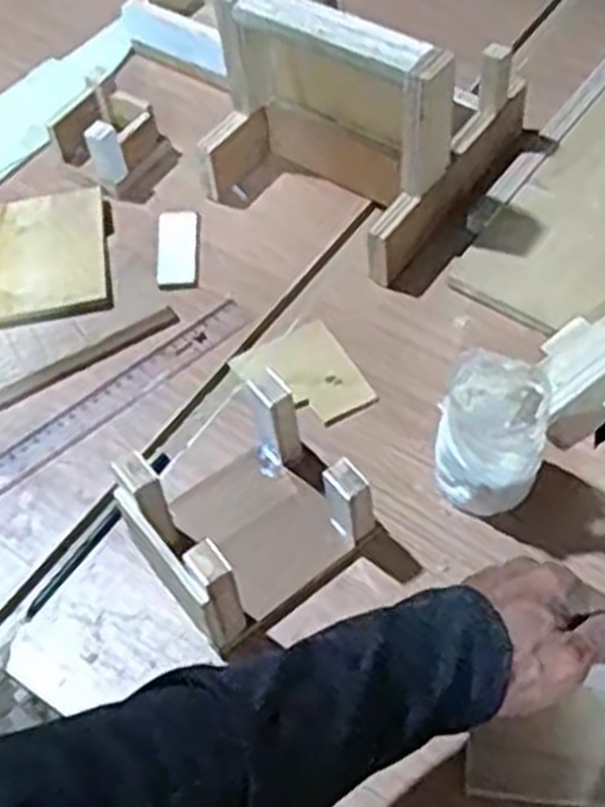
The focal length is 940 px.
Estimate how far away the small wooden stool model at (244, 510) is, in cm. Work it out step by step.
Edge pixels: (131, 453), (268, 630)
Physical span ≈ 13.7 cm
Apparent span = √((268 - 131)² + (630 - 453)²) = 224 px
Distance = focal length × physical span / apparent span = 940 × 13.7 / 224 = 57.5 cm
